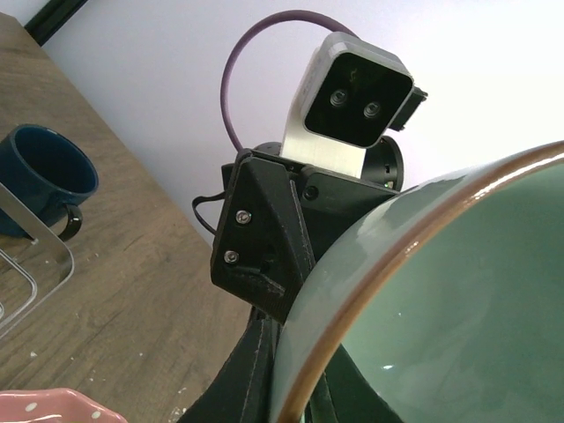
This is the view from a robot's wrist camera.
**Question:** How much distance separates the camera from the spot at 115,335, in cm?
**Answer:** 38

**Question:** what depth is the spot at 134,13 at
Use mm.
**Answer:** 675

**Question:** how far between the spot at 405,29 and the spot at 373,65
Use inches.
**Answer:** 24

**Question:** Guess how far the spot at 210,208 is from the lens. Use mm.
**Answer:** 768

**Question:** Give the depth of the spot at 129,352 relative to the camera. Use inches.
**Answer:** 15

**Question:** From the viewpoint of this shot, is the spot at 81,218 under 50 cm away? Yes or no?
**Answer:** Yes.

